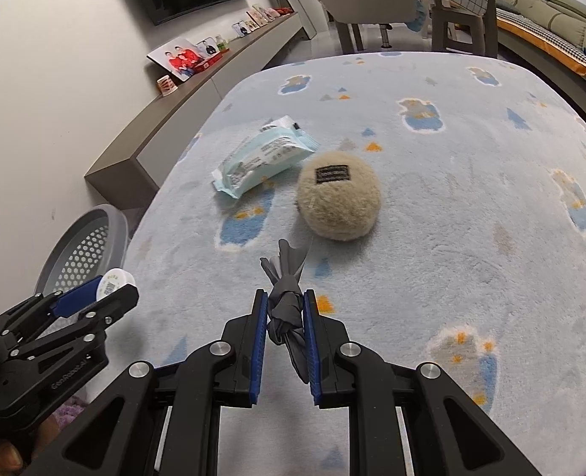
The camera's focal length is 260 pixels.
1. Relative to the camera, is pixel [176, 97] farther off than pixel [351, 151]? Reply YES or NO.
YES
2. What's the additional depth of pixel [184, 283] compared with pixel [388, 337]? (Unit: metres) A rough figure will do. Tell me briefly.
Depth difference is 0.07 m.
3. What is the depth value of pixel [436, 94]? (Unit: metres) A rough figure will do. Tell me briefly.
Approximately 0.29 m.
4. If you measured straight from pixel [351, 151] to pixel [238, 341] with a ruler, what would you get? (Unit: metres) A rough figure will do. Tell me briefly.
Just about 0.23 m.
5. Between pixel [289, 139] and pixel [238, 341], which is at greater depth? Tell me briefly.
The farther one is pixel [289, 139].
